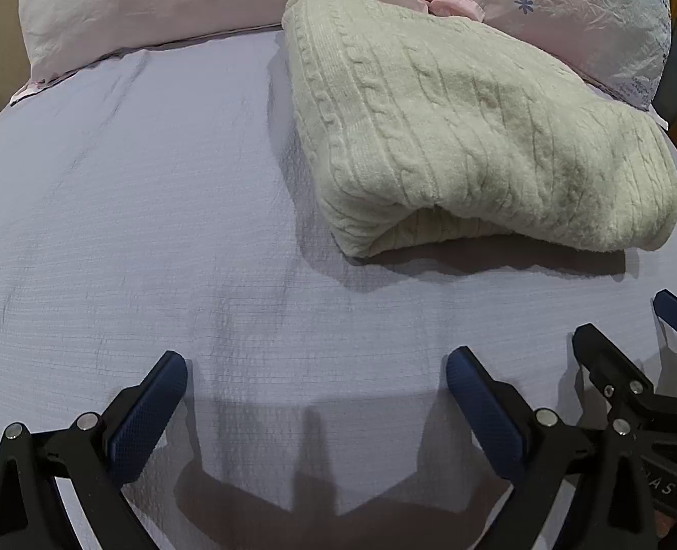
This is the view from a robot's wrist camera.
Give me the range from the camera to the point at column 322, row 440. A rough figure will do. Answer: 0.10 m
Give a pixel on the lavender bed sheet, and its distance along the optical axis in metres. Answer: column 116, row 239, 0.13 m
